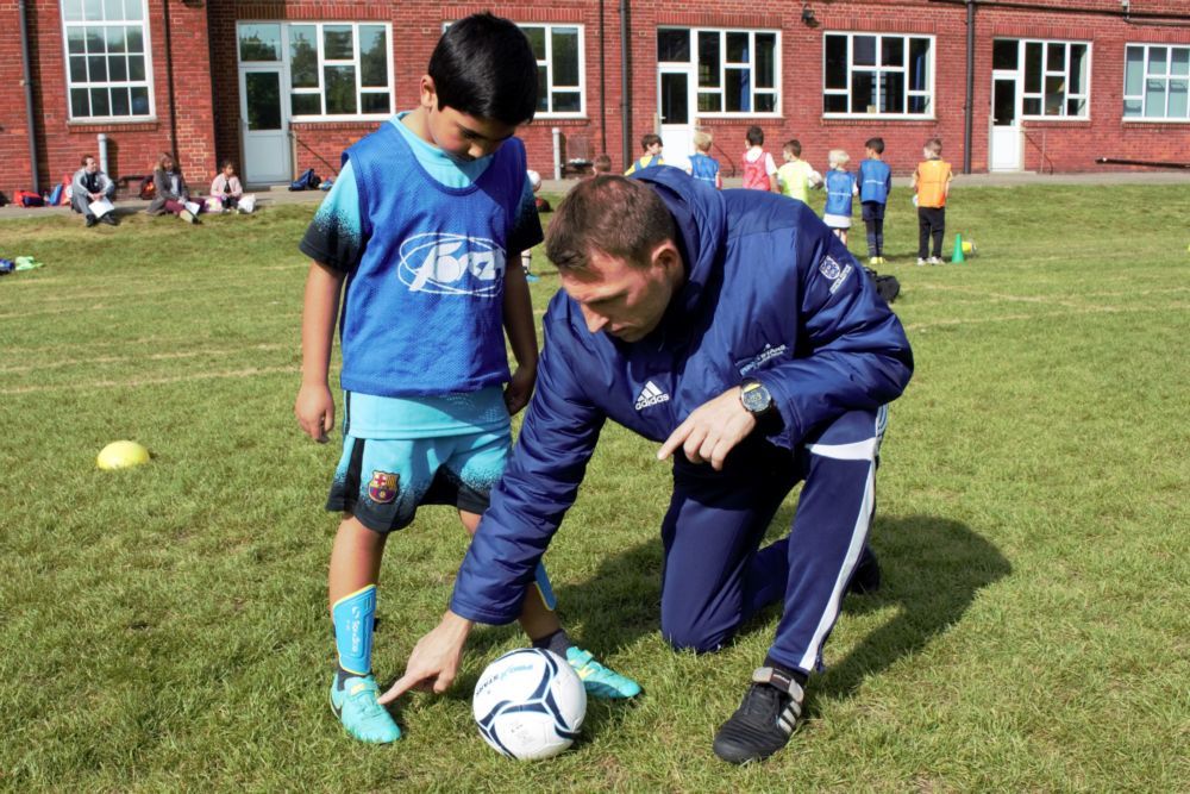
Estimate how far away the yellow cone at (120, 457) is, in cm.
599.6
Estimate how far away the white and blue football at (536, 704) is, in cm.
302.5
